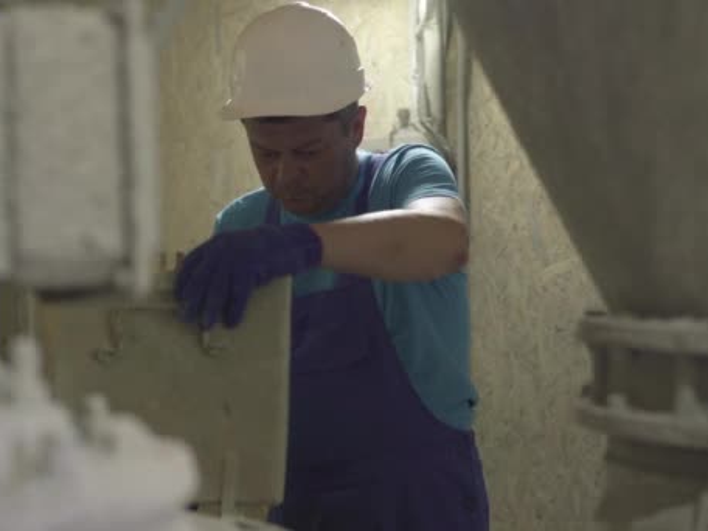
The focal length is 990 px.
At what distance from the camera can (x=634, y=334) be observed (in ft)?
3.61

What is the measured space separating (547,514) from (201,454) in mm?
1499

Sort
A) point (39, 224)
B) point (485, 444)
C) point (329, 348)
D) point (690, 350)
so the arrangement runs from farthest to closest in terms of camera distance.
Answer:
1. point (485, 444)
2. point (329, 348)
3. point (690, 350)
4. point (39, 224)

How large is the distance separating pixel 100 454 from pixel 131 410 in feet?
2.41

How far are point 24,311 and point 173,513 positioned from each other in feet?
5.45

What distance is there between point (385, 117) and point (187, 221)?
2.28ft

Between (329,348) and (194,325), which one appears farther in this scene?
(329,348)

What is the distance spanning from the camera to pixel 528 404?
2633 mm

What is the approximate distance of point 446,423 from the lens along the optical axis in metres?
1.73

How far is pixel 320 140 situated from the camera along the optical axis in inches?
69.1

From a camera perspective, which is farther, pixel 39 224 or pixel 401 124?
pixel 401 124

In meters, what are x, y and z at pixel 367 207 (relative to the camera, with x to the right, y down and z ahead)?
(0.02, -0.11, 1.82)

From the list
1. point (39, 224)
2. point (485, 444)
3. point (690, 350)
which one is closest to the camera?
point (39, 224)

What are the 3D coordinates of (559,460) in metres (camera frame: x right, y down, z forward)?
(0.53, 0.51, 2.57)

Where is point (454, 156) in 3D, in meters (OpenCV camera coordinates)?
(0.28, -0.31, 2.77)

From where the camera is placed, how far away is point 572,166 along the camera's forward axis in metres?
1.19

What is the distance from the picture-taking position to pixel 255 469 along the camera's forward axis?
138 centimetres

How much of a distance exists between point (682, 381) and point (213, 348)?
0.62 meters

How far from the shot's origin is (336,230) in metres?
1.44

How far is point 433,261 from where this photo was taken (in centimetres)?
153

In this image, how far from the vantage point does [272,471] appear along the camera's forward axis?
4.54ft

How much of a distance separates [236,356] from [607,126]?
590 mm

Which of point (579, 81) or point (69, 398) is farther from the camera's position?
point (69, 398)
